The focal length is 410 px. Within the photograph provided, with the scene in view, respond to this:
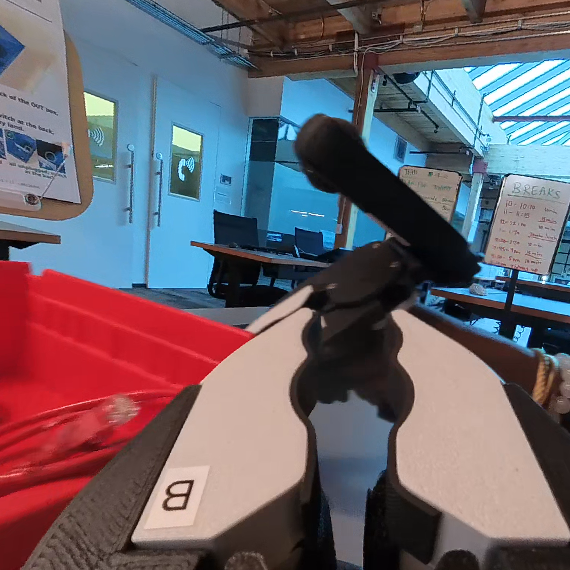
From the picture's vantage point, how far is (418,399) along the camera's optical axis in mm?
82

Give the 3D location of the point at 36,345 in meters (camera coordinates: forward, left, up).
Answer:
(0.402, 0.212, -0.062)

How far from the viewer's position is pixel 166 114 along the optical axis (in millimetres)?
5425

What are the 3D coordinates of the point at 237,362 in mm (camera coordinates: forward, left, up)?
(102, 10, -21)

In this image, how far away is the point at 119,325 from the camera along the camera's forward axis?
1.096ft

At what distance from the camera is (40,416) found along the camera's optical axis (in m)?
0.29

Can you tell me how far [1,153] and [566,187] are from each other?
4.915 feet

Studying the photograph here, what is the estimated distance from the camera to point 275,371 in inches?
3.83

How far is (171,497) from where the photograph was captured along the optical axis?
68mm

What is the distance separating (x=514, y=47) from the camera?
12.807 ft

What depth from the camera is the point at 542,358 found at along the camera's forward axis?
0.716 ft

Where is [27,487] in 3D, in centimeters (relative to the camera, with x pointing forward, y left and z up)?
(17.0, 9.9, -8.3)

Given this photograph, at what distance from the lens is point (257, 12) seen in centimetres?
540.8
